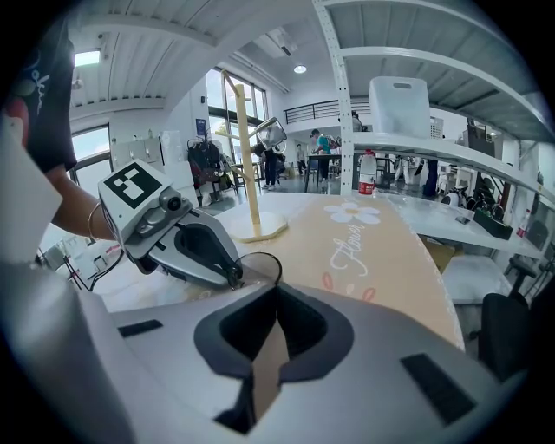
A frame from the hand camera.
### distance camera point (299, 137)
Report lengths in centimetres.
Approximately 522.3 cm.

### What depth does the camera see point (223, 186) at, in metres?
Approximately 3.178 m.

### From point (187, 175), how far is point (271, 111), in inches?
Approximately 179.6 in.

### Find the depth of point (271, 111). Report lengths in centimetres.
Approximately 455.0 cm.

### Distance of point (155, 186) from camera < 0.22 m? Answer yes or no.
Yes.

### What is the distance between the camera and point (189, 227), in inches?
Approximately 5.9 in.

